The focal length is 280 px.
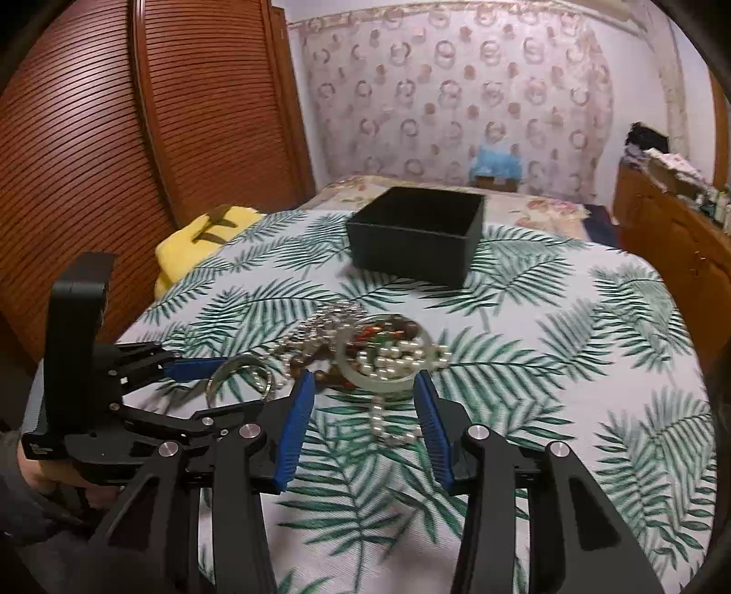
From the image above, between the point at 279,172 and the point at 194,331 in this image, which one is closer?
the point at 194,331

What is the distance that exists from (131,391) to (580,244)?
1.680 ft

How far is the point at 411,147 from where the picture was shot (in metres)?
1.862

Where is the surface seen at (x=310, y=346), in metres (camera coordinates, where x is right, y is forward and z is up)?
(-0.044, 0.228, -0.031)

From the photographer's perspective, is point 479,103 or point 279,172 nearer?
point 279,172

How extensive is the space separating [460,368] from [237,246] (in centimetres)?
39.5

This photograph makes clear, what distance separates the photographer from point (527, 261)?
0.932ft

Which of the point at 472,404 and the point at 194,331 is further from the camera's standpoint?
the point at 194,331

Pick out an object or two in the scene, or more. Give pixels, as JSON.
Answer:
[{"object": "jade bangle", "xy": [384, 385]}, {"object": "pearl strand", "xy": [377, 421]}]

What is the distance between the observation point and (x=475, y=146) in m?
1.682

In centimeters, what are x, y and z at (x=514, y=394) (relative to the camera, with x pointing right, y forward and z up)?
(10.6, 17.1, -6.0)

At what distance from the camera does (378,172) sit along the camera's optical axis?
209.5 cm

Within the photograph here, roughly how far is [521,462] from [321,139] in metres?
2.512

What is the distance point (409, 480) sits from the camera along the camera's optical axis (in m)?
0.141

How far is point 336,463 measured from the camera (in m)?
0.156

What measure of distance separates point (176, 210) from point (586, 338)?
106.9 cm

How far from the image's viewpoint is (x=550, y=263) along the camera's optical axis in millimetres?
276

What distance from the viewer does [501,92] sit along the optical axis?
4.352 ft
